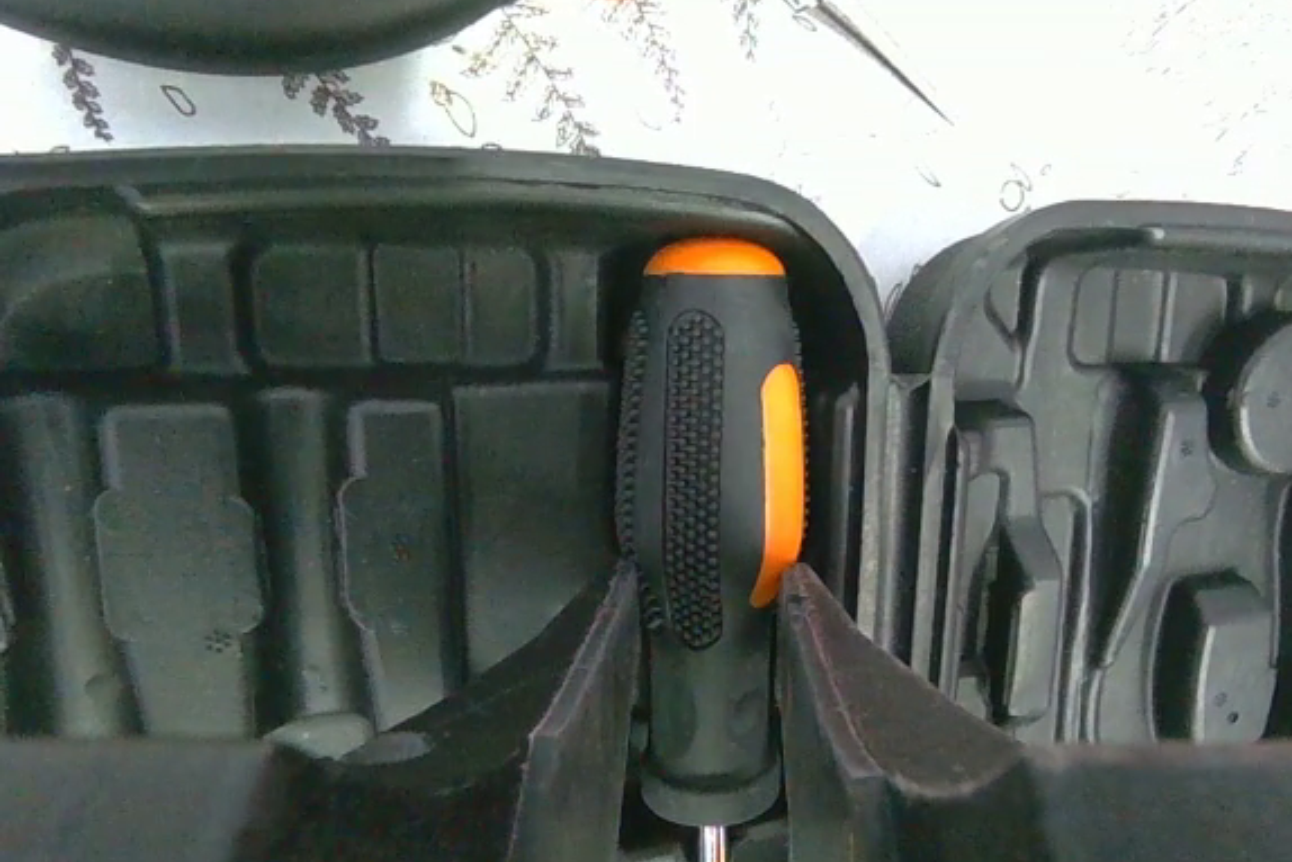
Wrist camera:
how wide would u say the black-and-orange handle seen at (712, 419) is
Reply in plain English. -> The black-and-orange handle seen at (712, 419) has a width of 29 millimetres.
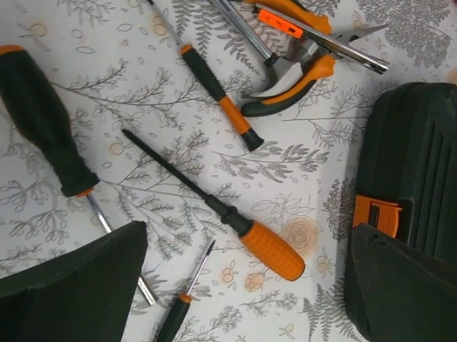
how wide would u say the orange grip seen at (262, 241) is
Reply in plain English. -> The orange grip seen at (262, 241) has a width of 25 millimetres.
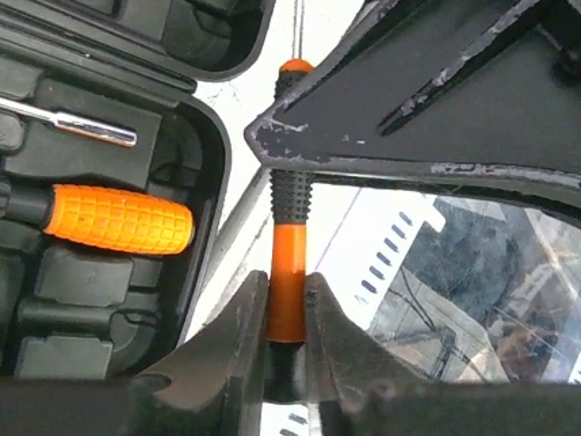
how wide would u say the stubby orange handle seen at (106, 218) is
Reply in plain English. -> The stubby orange handle seen at (106, 218) has a width of 26 millimetres.
